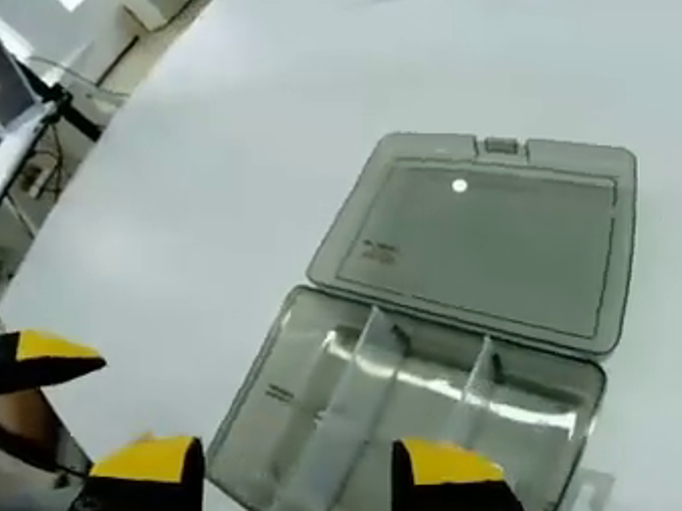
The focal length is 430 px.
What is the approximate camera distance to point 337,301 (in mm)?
231

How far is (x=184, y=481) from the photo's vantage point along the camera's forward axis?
3.06 inches

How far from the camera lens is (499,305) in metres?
0.191

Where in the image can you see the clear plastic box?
(428, 394)

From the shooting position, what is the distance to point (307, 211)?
0.324 metres

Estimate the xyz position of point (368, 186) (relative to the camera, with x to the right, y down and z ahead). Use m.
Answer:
(0.017, -0.043, 0.264)

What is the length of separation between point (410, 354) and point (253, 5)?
2.251 feet

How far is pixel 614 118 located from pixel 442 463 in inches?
10.18

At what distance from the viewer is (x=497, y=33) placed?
32.8 cm

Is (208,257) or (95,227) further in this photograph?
(95,227)

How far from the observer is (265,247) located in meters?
0.326

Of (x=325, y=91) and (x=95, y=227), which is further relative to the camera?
(x=95, y=227)

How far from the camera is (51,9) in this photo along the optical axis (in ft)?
11.139

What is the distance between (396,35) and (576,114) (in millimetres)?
217

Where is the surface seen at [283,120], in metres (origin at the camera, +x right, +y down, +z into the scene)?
(-0.055, -0.134, 0.404)

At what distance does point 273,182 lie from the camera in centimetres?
36.1

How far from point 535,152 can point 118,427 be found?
14.45 inches

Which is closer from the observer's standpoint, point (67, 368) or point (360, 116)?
point (67, 368)
